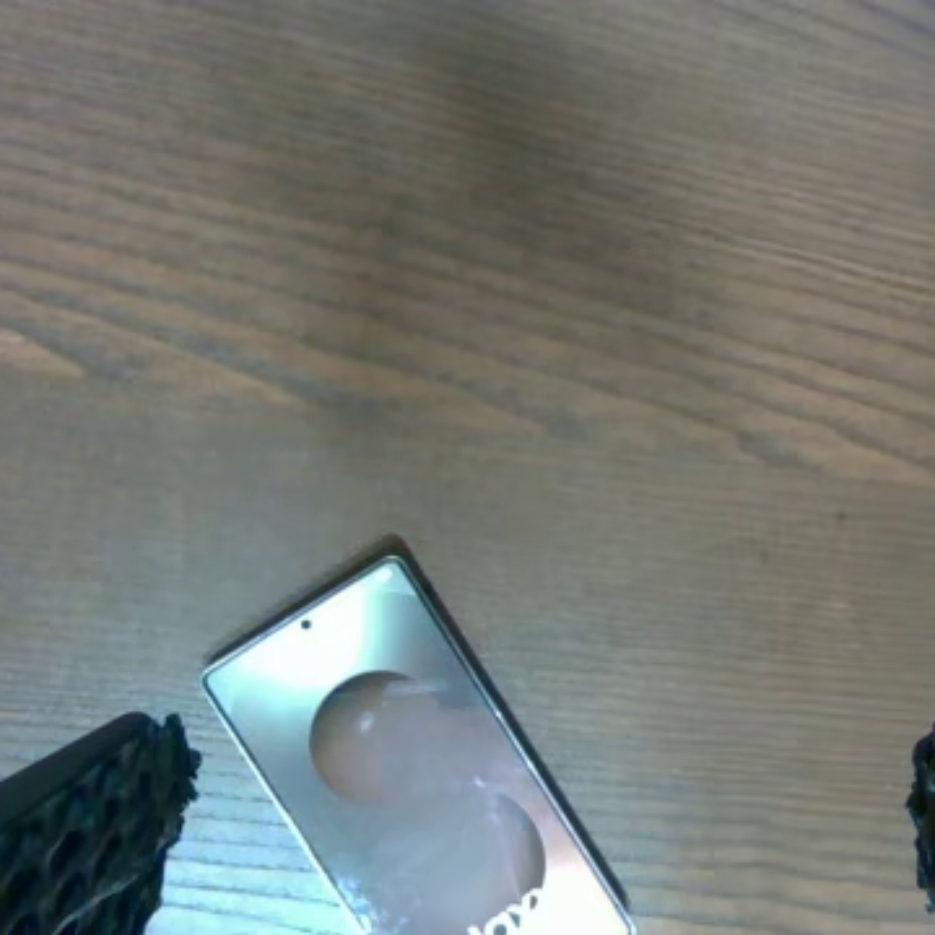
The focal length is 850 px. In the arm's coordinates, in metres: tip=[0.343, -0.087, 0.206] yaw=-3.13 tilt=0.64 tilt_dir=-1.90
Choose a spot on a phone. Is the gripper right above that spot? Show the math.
Phone: at (354, 699)
Where the gripper would land: (403, 645)
Offset right in the image ~ -0.016 m
Offset up in the image ~ -0.019 m
Image right, in the arm's axes = (cos(yaw), sin(yaw)) = (cos(-3.13), sin(-3.13)) = (-1.000, -0.012)
Image up, in the arm's axes = (-sin(yaw), cos(yaw)) = (0.012, -1.000)
Move = offset right * image right + offset up * image up = -0.016 * (-1.000, -0.012) + (-0.019) * (0.012, -1.000) = (0.016, 0.019) m
New position = tip + move = (0.343, -0.087) + (0.016, 0.019) = (0.359, -0.068) m
Distance to move = sqrt(0.016**2 + 0.019**2) = 0.025 m
Lined up (within 0.02 m)? 0.025 >= 0.02, so no
